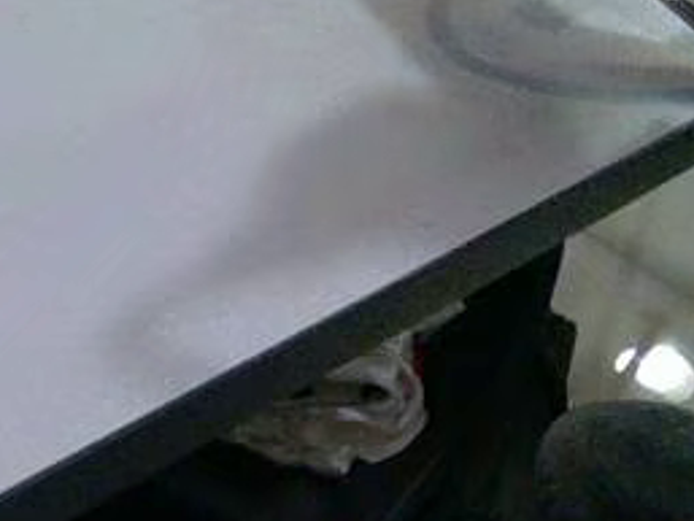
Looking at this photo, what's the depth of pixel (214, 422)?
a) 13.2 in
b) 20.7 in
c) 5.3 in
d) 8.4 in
d
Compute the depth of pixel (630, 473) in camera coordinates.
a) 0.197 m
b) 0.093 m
b
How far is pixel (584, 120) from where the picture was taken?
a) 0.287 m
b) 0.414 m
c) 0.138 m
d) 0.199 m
a
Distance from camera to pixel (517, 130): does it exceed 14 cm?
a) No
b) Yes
b
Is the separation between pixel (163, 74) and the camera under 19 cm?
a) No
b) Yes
a
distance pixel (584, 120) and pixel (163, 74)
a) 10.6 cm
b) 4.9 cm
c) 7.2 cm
a
